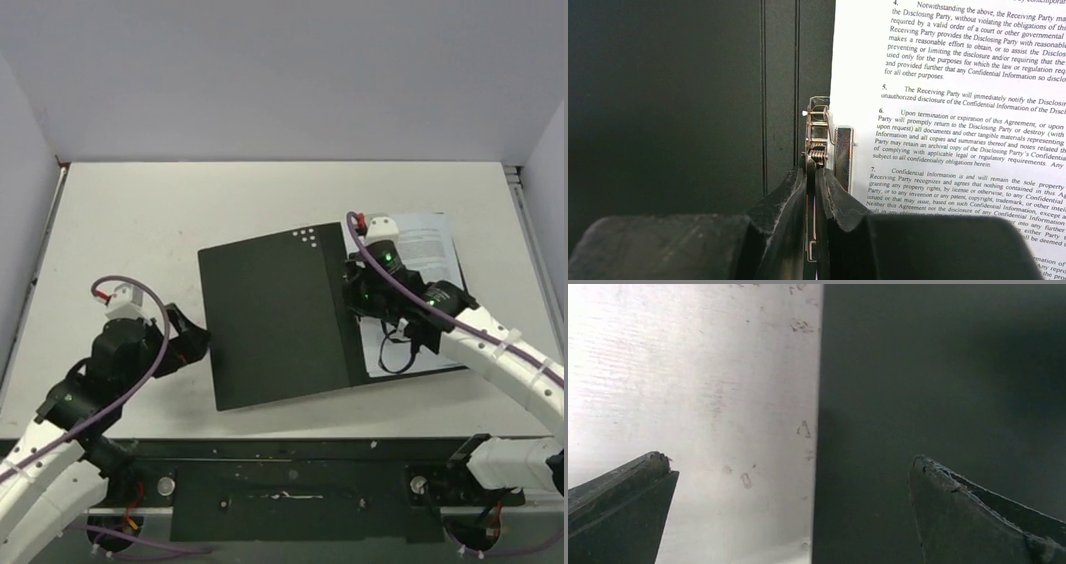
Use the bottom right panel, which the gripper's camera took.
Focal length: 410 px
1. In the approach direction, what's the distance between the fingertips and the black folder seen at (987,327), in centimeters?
8.0 cm
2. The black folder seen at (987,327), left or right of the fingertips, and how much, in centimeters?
Right by 9.6 cm
